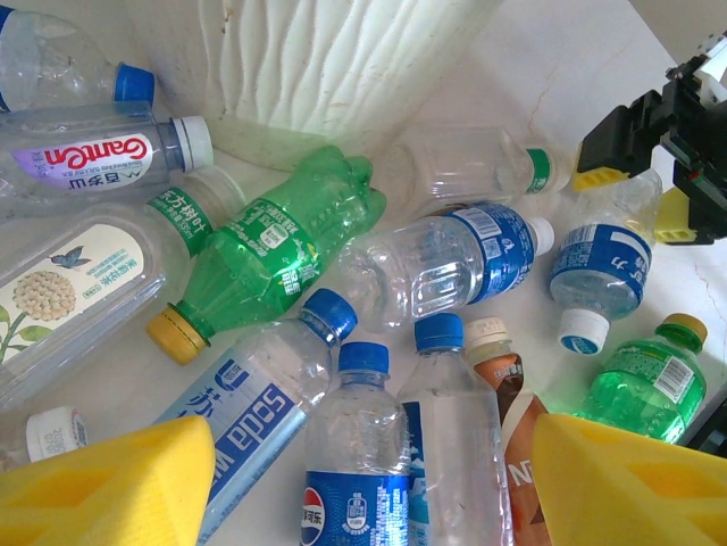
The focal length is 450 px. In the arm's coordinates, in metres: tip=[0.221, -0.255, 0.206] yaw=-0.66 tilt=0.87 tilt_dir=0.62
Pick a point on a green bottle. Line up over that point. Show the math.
Green bottle: pixel (258, 262)
Going straight down, the gripper lands at: (279, 444)
Gap right in the picture: about -0.017 m
Gap up in the picture: about 0.088 m
Picture right, in the arm's axes = (cos(yaw), sin(yaw)) = (cos(-0.66), sin(-0.66)) = (0.790, -0.613)
Picture up, in the arm's axes = (-sin(yaw), cos(yaw)) = (0.613, 0.790)
Move = gap right * picture right + gap up * picture up = -0.017 * (0.790, -0.613) + 0.088 * (0.613, 0.790) = (0.041, 0.080) m
New position = tip + move = (0.221, -0.255) + (0.041, 0.080) = (0.262, -0.175) m
Distance to move = sqrt(0.041^2 + 0.080^2) = 0.090 m
Lined up before the move (within 0.02 m)? 0.090 >= 0.02, so no
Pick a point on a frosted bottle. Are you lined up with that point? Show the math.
Frosted bottle: pixel (602, 264)
Going straight down, the gripper lands at: (279, 444)
Gap right in the picture: about 0.215 m
Gap up in the picture: about 0.116 m
Picture right, in the arm's axes = (cos(yaw), sin(yaw)) = (cos(-0.66), sin(-0.66)) = (0.790, -0.613)
Picture up, in the arm's axes = (-sin(yaw), cos(yaw)) = (0.613, 0.790)
Move = gap right * picture right + gap up * picture up = 0.215 * (0.790, -0.613) + 0.116 * (0.613, 0.790) = (0.241, -0.040) m
New position = tip + move = (0.221, -0.255) + (0.241, -0.040) = (0.462, -0.295) m
Distance to move = sqrt(0.241^2 + (-0.040)^2) = 0.244 m
Lined up (within 0.02 m)? 0.244 >= 0.02, so no
